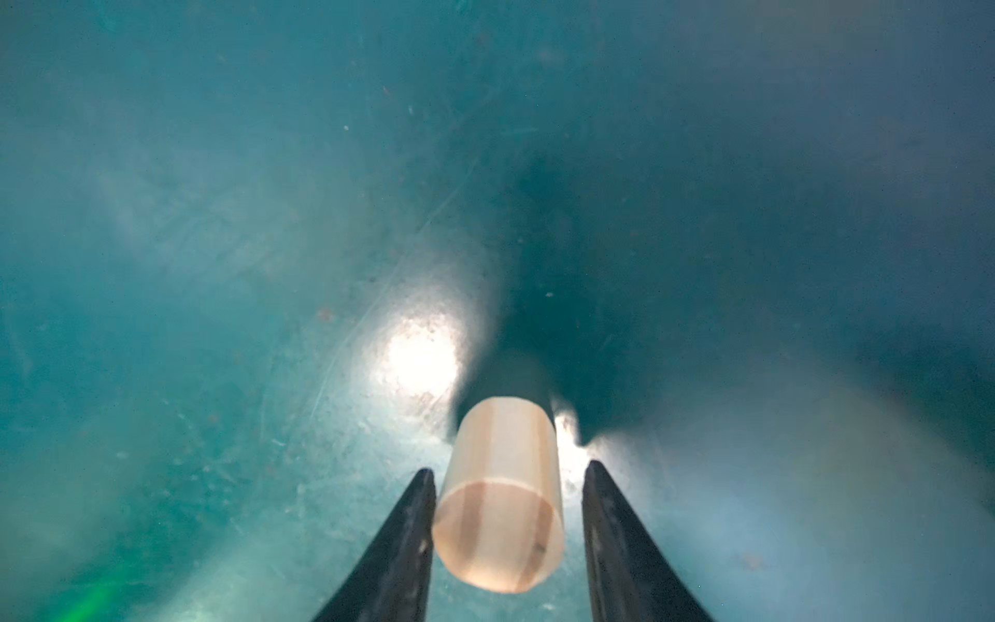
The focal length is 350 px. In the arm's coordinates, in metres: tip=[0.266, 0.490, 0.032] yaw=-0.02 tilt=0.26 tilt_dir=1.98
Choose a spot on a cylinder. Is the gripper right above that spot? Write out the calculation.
Cylinder: pixel (500, 485)
Spot straight below the gripper: (497, 486)
Error right in the picture ≈ 0.002 m
Error up in the picture ≈ 0.015 m
Picture right, in the arm's axes = (cos(yaw), sin(yaw)) = (cos(-0.02), sin(-0.02)) = (1.000, -0.020)
Picture up, in the arm's axes = (-sin(yaw), cos(yaw)) = (0.020, 1.000)
Move = error right × picture right + error up × picture up = 0.002 × (1.000, -0.020) + 0.015 × (0.020, 1.000) = (0.002, 0.015) m
New position = tip + move = (0.266, 0.490) + (0.002, 0.015) = (0.268, 0.505) m
Distance to move = √(0.002² + 0.015²) = 0.015 m
Lined up (within 0.02 m)? 0.015 < 0.02, so yes
